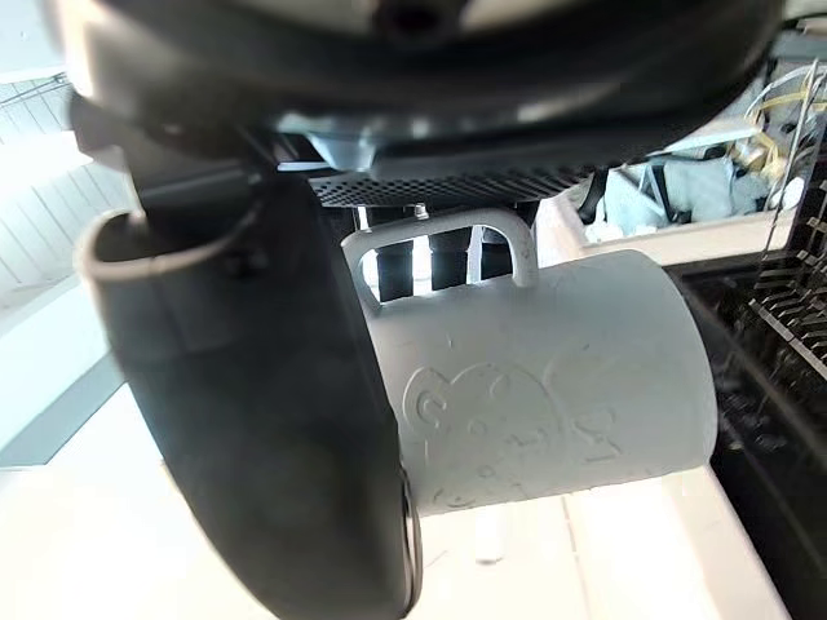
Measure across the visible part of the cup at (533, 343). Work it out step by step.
Actual size ≈ 7.0 cm
Endpoints: (509, 213), (561, 494)
Size in the image = √((561 - 509)² + (494 - 213)²) = 286 px
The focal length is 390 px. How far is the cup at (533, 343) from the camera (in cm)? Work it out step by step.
Depth = focal length · actual size / size in the image = 390 · 7.0 / 286 = 9.5 cm
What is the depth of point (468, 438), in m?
0.090
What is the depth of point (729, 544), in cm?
26.2
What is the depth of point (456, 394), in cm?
9.3
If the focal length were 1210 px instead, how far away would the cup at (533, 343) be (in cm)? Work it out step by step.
Depth = focal length · actual size / size in the image = 1210 · 7.0 / 286 = 29.6 cm
